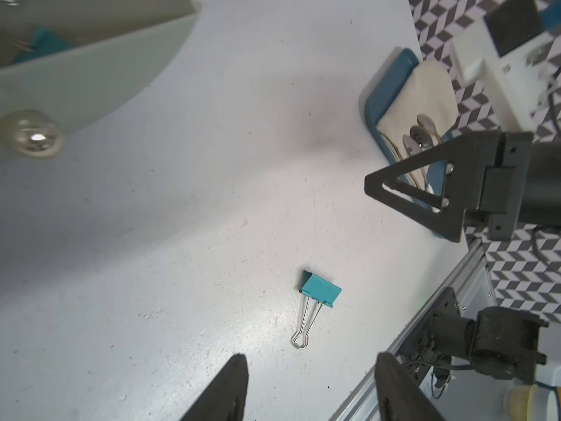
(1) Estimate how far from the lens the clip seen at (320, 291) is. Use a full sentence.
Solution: The camera sees the clip seen at (320, 291) at a depth of 10.9 in.
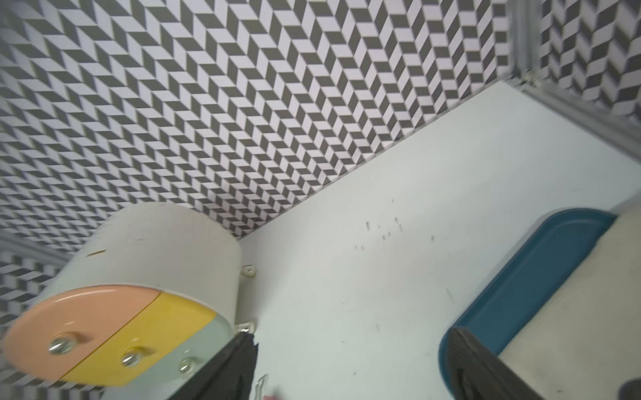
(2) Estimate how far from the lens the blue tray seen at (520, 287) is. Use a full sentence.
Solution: The camera sees the blue tray seen at (520, 287) at a depth of 8.6 in.
